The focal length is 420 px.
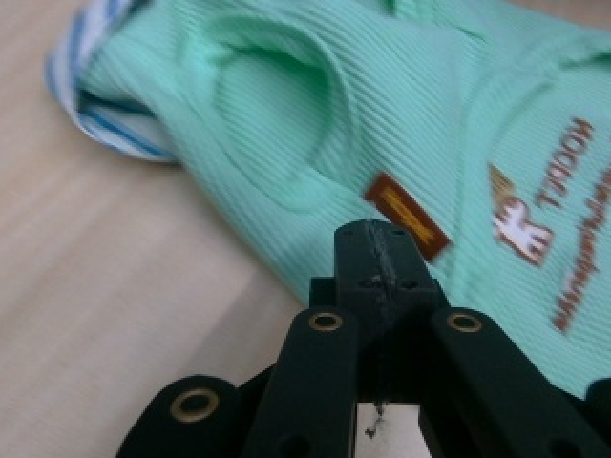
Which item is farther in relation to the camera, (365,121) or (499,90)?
(499,90)

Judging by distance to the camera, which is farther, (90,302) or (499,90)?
(499,90)

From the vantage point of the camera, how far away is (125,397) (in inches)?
4.64

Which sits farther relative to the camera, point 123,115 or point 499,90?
point 499,90

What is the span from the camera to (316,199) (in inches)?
5.27

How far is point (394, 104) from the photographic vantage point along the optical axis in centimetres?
13.3

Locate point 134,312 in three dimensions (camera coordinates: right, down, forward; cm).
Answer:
(-5.1, 2.5, 12.6)

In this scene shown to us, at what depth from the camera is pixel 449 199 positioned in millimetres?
131

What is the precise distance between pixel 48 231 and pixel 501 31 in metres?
0.20

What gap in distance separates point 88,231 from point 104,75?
0.161 feet

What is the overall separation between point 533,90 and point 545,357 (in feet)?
0.36

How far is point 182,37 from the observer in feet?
0.47

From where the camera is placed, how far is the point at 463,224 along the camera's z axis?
135 mm

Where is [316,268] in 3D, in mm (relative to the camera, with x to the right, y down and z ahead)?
(3, 11, 112)

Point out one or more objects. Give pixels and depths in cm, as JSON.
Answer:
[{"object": "garment", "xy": [539, 144], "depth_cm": 15.8}]

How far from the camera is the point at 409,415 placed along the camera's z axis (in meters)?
0.10

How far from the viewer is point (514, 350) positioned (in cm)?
6.2
